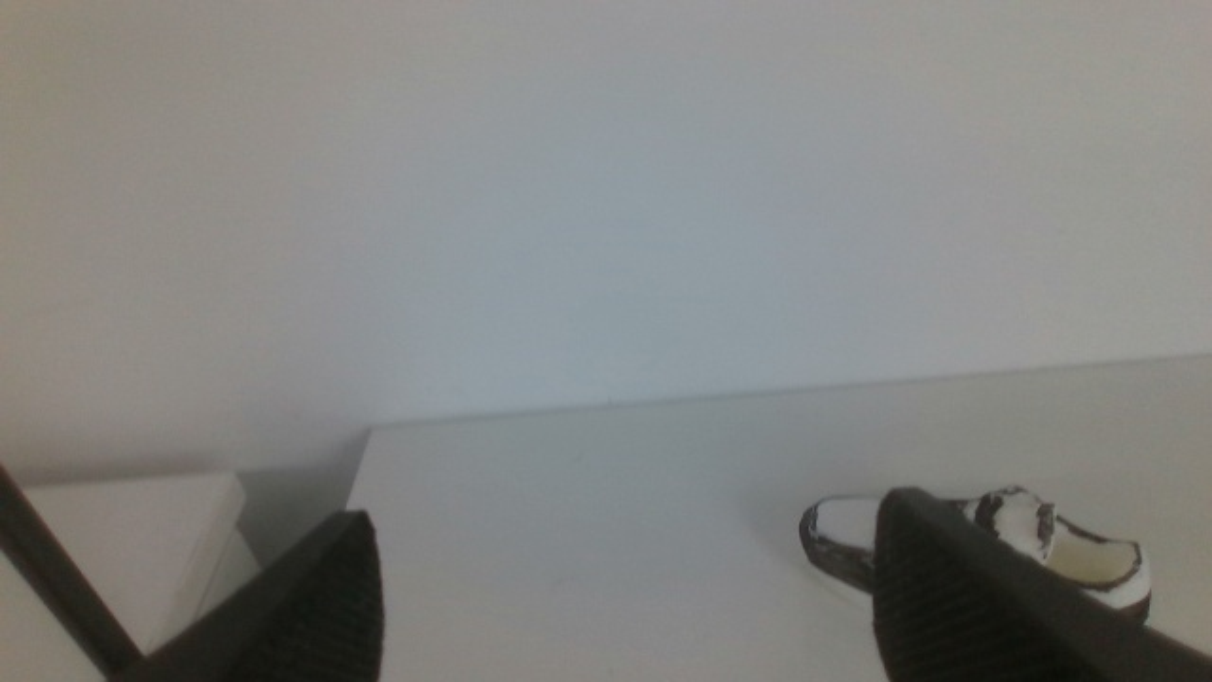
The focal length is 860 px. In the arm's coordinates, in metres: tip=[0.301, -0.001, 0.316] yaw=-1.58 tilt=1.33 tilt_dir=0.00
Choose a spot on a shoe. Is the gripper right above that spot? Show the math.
Shoe: at (1089, 565)
Spot straight below the gripper: below the picture
Gap right in the picture ~ 0.213 m
Gap up in the picture ~ 0.198 m
Picture right, in the arm's axes = (cos(yaw), sin(yaw)) = (cos(-1.58), sin(-1.58)) = (-0.009, -1.000)
Picture up, in the arm's axes = (-sin(yaw), cos(yaw)) = (1.000, -0.009)
Move = gap right * picture right + gap up * picture up = 0.213 * (-0.009, -1.000) + 0.198 * (1.000, -0.009) = (0.196, -0.215) m
Target = tip + move = (0.301, -0.001) + (0.196, -0.215) = (0.497, -0.216) m
Distance to move = sqrt(0.196**2 + (-0.215)**2) = 0.291 m
Lined up (within 0.02 m)? 0.291 >= 0.02, so no
